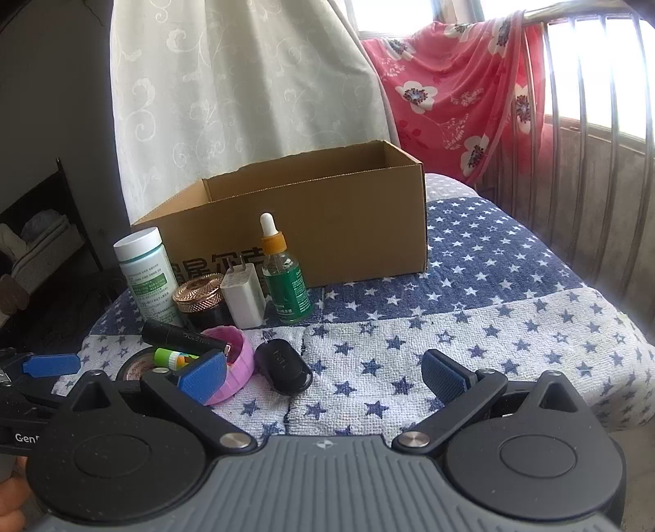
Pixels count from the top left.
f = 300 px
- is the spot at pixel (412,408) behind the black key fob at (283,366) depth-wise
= No.
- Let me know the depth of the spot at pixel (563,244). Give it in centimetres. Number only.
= 91.8
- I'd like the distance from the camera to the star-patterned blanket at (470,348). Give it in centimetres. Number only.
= 20.1
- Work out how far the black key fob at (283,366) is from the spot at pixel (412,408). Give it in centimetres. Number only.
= 9.1
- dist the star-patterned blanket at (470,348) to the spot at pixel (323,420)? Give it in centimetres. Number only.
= 11.6
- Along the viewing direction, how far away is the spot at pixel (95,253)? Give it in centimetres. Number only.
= 185.6
